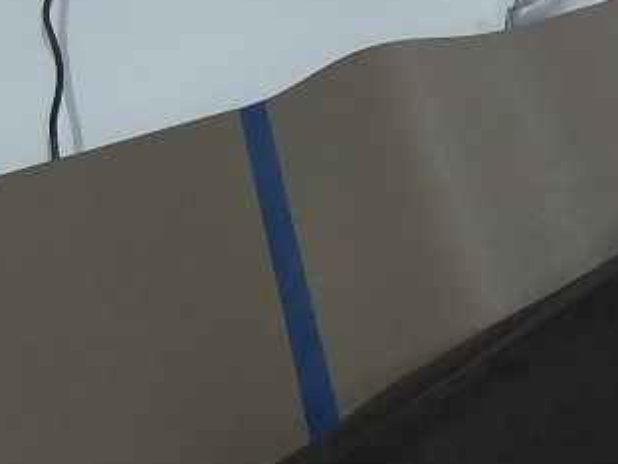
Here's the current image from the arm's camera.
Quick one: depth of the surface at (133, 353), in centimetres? 30.2
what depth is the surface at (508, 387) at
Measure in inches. 9.9
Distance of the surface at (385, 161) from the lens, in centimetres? 31.7
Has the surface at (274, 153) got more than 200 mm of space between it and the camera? Yes.
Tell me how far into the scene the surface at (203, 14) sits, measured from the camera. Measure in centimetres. 51.9
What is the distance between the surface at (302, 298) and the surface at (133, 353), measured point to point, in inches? 2.2
